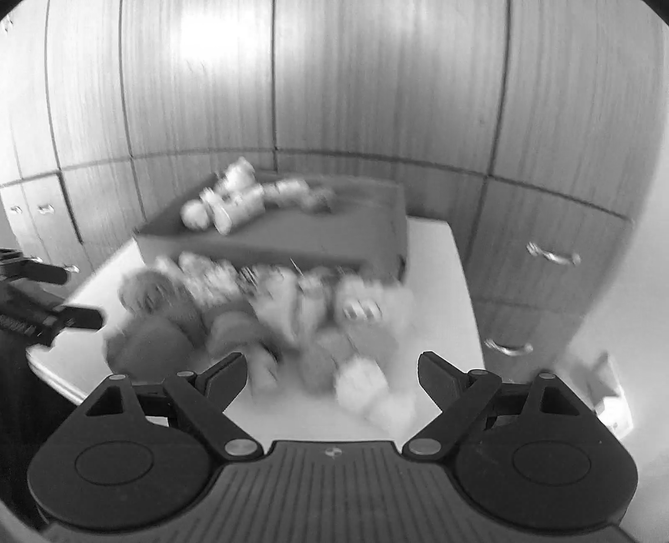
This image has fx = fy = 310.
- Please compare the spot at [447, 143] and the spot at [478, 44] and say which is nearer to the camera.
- the spot at [478, 44]
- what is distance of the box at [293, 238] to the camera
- about 39.8cm
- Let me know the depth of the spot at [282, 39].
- about 34.8cm
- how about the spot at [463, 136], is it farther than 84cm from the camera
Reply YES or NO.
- NO
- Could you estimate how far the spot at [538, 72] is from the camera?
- about 28.9cm
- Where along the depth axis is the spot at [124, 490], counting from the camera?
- about 3.4cm
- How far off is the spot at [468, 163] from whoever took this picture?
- about 40.1cm
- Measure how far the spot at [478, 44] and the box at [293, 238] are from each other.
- about 37.1cm
